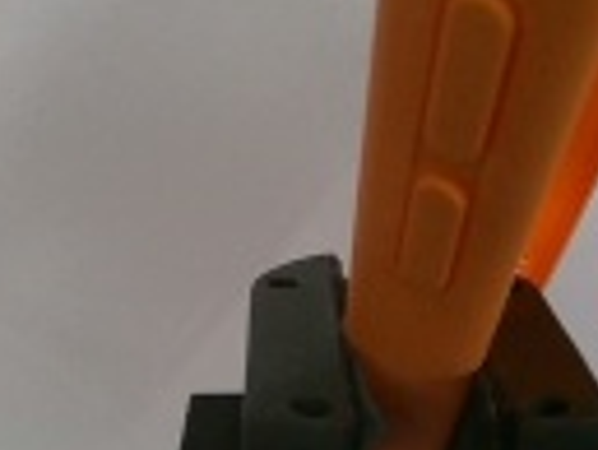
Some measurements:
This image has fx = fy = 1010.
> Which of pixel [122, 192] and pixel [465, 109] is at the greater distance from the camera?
Pixel [122, 192].
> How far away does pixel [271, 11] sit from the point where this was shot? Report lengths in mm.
207 mm.
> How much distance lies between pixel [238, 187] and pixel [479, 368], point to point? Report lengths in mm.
107 mm.
